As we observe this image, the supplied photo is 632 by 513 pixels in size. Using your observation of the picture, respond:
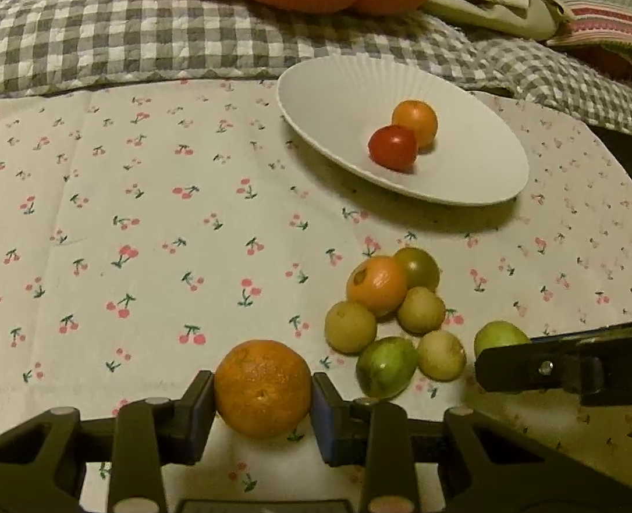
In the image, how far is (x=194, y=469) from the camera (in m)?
0.171

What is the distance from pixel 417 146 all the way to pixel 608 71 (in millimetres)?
650

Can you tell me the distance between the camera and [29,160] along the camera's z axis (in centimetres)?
28.1

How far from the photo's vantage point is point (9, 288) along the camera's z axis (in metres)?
0.207

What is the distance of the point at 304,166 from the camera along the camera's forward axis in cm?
32.5

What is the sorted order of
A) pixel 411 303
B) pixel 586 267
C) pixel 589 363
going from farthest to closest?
pixel 586 267
pixel 411 303
pixel 589 363

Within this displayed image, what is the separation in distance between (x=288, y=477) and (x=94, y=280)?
0.152 metres

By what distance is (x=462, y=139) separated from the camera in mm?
373

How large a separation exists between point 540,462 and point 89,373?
19.8 cm

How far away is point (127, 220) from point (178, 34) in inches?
8.85

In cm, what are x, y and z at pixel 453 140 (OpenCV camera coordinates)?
(12.7, -10.6, 37.5)

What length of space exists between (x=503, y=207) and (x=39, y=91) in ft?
1.432

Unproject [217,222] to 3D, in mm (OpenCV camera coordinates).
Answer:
(-62, -22, 273)

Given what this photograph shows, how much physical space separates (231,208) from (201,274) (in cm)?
5.6

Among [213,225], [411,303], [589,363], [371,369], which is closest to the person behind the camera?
[589,363]

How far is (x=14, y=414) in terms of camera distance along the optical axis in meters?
0.163

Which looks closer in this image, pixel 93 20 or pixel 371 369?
pixel 371 369

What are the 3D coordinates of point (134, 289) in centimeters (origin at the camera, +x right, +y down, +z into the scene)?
(-10.1, 1.8, 22.7)

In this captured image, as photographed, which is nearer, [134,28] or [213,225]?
[213,225]

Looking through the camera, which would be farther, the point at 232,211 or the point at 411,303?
the point at 232,211

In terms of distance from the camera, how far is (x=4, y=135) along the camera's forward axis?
299 mm

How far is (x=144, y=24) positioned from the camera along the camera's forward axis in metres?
0.361

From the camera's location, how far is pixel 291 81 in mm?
340
